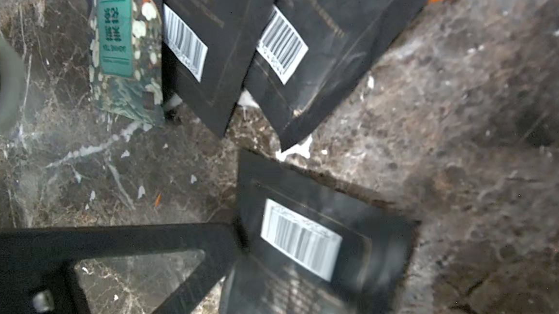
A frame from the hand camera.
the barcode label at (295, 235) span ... 3 centimeters
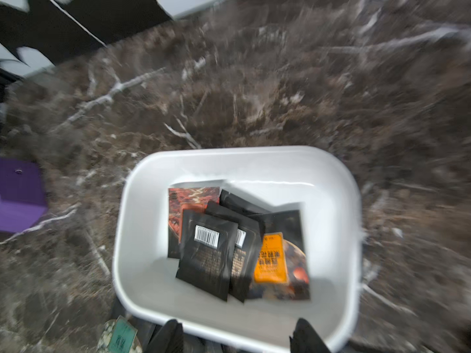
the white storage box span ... 25 centimeters
